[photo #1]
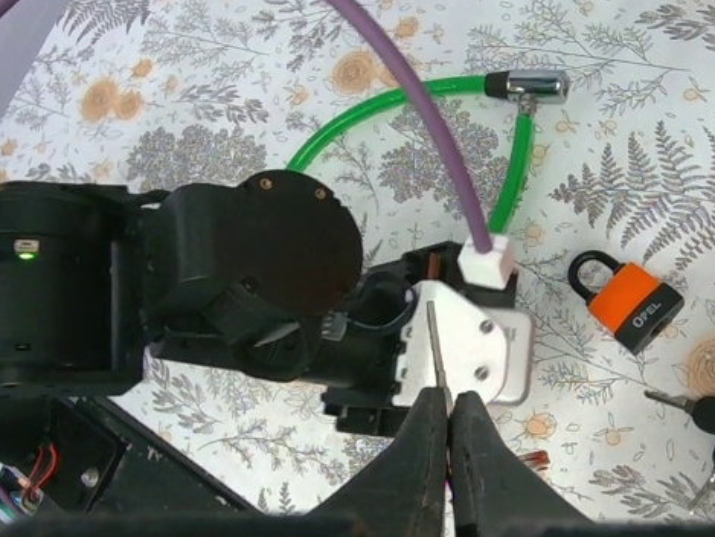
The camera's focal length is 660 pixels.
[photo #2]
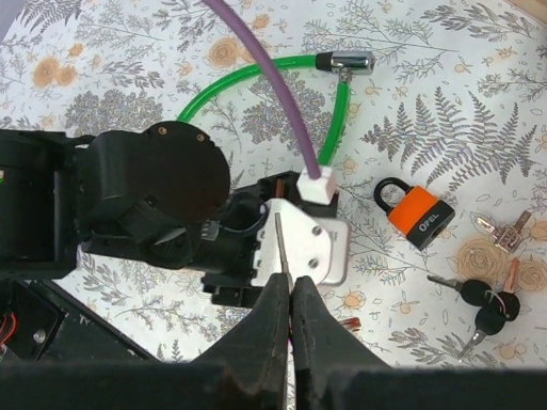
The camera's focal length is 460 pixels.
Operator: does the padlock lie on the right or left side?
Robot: Right
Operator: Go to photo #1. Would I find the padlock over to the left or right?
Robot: Right
